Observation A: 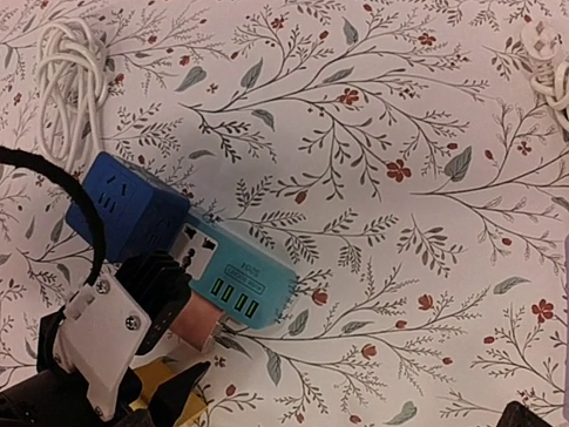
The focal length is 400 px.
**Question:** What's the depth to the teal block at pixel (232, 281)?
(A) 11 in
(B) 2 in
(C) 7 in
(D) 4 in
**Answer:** (A)

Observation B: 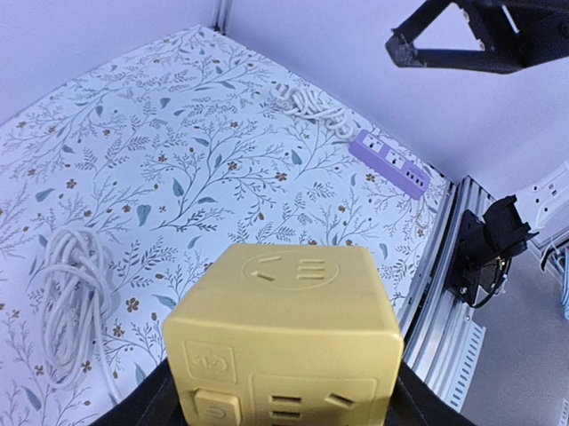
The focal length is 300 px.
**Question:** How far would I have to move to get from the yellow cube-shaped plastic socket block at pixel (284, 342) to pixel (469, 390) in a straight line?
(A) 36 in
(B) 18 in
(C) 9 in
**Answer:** (B)

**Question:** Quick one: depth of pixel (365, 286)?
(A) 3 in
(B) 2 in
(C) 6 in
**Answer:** (A)

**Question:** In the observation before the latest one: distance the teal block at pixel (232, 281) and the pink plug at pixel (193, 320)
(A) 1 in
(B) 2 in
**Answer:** (B)

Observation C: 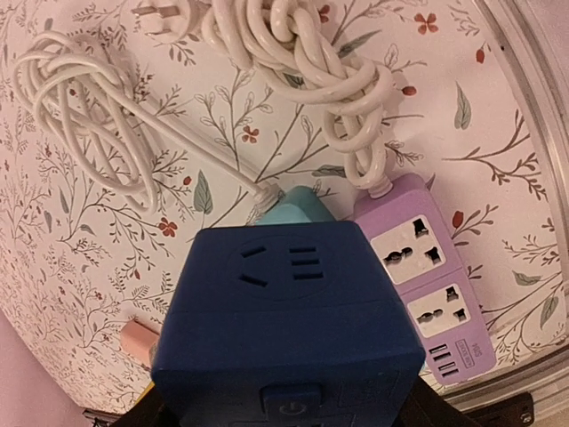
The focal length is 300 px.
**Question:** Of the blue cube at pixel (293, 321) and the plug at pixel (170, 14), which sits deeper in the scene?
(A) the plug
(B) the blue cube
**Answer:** (A)

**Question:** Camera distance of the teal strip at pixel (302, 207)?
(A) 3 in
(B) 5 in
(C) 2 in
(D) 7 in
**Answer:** (D)

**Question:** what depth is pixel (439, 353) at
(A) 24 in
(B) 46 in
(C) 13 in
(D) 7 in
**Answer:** (D)

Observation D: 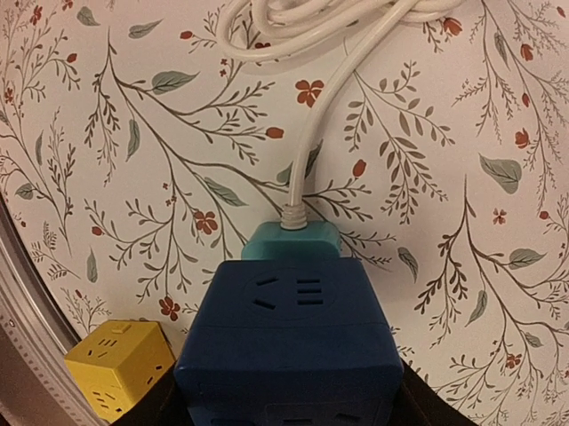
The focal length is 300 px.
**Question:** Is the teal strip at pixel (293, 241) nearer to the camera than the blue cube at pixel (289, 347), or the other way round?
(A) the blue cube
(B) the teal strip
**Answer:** (A)

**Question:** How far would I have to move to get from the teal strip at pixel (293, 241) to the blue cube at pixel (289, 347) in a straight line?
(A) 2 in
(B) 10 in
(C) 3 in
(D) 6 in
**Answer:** (C)

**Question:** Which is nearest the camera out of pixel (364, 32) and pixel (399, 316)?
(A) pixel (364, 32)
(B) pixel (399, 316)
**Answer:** (A)

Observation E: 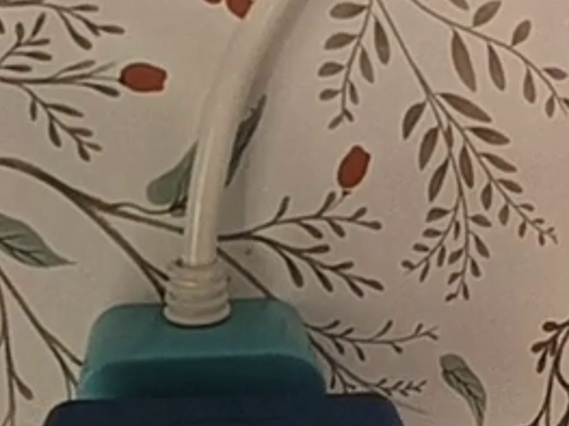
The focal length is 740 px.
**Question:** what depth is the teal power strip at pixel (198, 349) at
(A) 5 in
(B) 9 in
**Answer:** (A)

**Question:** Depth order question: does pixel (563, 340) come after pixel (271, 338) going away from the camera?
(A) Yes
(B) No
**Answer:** (A)

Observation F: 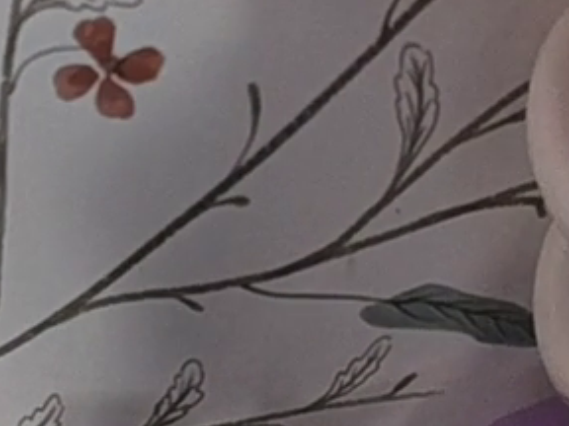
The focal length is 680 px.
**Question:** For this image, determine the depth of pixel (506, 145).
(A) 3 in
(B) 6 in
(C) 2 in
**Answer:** (A)

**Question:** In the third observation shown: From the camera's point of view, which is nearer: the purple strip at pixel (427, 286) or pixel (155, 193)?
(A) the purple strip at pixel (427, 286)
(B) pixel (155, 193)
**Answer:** (A)

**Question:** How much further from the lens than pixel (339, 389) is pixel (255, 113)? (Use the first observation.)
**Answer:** 2 in

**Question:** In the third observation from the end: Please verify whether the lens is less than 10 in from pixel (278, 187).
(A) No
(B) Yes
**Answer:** (B)

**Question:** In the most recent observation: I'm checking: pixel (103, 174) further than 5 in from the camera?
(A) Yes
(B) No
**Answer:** (B)

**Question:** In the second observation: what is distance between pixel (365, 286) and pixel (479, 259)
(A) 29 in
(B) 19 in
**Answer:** (B)

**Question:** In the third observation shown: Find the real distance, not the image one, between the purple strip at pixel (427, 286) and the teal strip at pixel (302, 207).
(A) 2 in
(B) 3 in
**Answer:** (B)

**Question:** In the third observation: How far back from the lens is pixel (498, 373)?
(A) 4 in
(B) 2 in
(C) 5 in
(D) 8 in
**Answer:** (D)

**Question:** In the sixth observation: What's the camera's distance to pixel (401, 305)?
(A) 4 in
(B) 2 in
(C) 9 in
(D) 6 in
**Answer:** (A)

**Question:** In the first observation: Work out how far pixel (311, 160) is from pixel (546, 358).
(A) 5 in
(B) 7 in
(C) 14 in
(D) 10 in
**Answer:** (D)

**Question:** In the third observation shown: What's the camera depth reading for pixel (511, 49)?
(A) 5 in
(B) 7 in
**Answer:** (A)

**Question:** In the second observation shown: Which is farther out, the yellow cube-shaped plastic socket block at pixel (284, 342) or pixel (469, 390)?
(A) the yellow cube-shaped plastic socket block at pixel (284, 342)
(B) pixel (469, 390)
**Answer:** (B)

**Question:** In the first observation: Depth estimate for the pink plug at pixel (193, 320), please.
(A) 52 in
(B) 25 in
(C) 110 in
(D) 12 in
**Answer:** (D)

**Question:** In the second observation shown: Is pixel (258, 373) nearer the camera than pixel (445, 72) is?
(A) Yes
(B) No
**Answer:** (A)

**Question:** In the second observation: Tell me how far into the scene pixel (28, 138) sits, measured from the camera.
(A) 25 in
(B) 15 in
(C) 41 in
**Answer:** (B)

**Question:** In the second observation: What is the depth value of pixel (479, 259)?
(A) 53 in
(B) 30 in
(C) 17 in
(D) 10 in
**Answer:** (C)

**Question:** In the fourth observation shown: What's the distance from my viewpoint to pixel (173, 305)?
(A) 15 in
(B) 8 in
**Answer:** (B)

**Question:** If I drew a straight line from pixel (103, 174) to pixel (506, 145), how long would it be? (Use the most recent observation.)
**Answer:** 2 in

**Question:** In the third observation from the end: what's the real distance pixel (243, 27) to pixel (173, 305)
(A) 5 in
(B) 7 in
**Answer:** (B)

